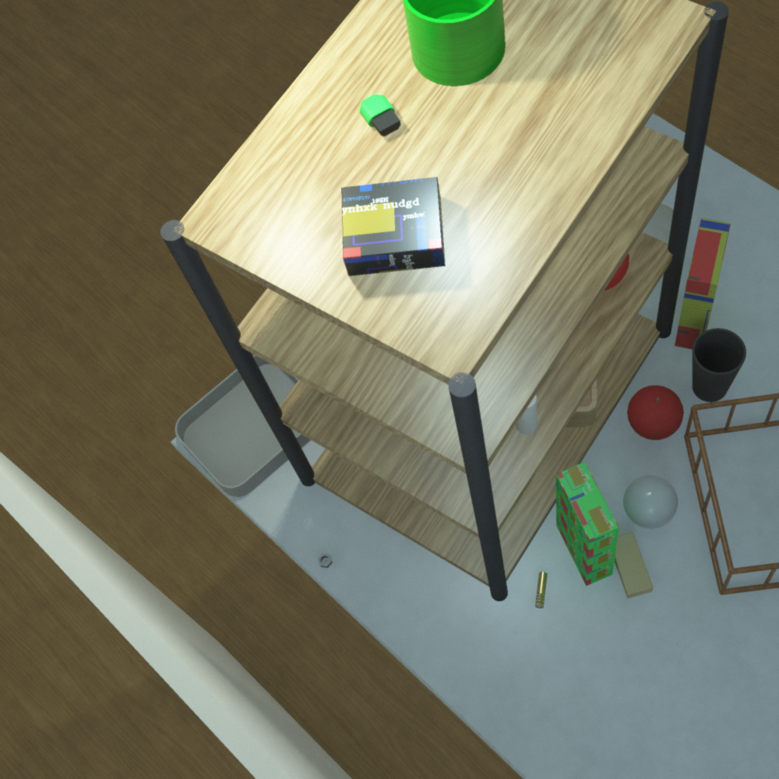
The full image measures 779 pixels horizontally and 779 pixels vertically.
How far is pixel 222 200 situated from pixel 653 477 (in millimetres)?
683

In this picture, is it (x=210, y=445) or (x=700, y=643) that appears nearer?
(x=700, y=643)

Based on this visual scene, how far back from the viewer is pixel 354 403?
3.683 ft

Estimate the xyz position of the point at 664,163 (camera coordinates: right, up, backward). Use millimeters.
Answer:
(286, 235, -1194)

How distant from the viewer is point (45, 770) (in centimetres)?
213.8

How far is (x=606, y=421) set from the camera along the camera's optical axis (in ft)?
4.96

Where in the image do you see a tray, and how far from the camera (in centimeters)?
[236,431], 158.0 centimeters

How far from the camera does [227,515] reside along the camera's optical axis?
2.31m

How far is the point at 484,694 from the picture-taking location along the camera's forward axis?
54.56 inches

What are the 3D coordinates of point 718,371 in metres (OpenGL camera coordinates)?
(0.434, 0.024, -1.514)

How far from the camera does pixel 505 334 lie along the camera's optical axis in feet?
3.72

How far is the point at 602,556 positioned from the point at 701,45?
58.6cm

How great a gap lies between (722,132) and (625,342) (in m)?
1.20

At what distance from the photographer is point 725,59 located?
8.630 ft

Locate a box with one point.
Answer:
(586, 523)

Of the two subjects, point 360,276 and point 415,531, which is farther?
point 415,531

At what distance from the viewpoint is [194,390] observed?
2.44m

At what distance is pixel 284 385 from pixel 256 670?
785 millimetres

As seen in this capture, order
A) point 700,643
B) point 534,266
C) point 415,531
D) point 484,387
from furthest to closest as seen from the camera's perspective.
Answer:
1. point 415,531
2. point 700,643
3. point 484,387
4. point 534,266
